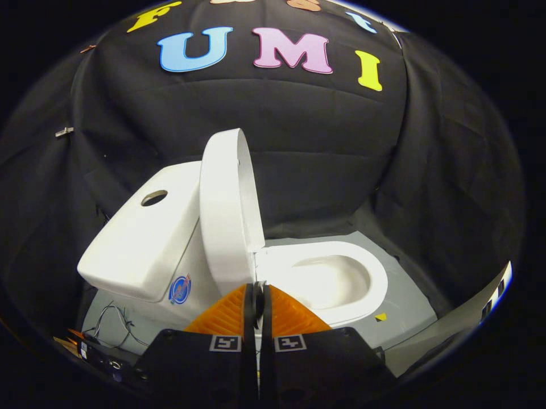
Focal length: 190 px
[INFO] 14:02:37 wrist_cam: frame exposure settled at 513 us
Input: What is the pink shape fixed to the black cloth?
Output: It is a cut-out letter M.
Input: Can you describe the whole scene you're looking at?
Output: A white toilet stands on a grey surface in front of a black cloth backdrop, with colourful cut-out letters fixed near the top. My gripper, with its orange fingers, reaches in from the bottom of the view. Some thin wire and other small items lie at the lower left.
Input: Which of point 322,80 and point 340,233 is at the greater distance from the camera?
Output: point 340,233
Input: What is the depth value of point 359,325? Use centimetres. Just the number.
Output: 65.8
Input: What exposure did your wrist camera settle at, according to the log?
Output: The log says the exposure settled at 513 us.
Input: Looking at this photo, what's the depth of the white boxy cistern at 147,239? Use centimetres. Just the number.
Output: 17.8
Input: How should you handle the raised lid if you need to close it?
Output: Hold its edge and lower it gently.
